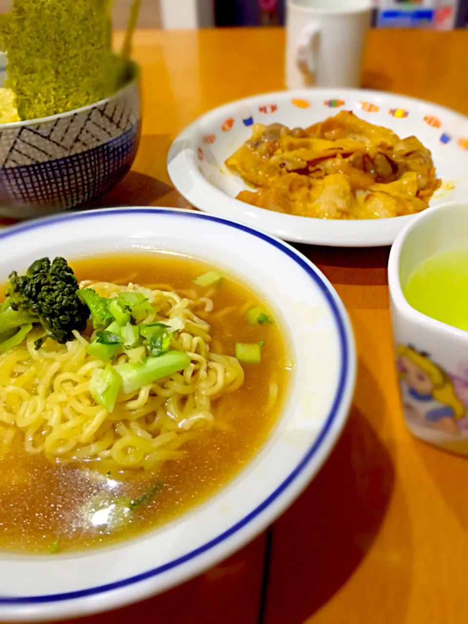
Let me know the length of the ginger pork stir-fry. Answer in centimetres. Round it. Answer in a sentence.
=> At its longest, the ginger pork stir-fry measures roughly 14 centimeters.
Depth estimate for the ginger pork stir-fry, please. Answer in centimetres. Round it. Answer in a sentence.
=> The ginger pork stir-fry lies at roughly 54 centimeters from the camera.
